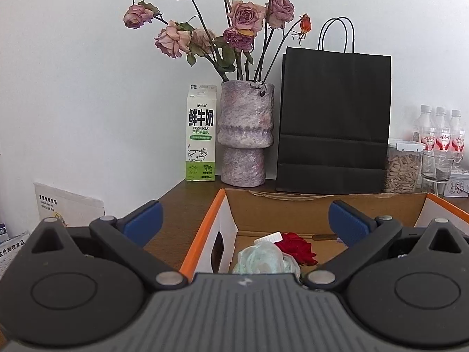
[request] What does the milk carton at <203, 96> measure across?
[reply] Something like 6.9 centimetres.
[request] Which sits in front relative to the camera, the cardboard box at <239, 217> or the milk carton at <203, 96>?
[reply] I'd say the cardboard box.
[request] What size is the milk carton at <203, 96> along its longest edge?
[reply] It comes to about 23.3 centimetres.
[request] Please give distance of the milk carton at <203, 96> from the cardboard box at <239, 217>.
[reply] Roughly 34.0 centimetres.
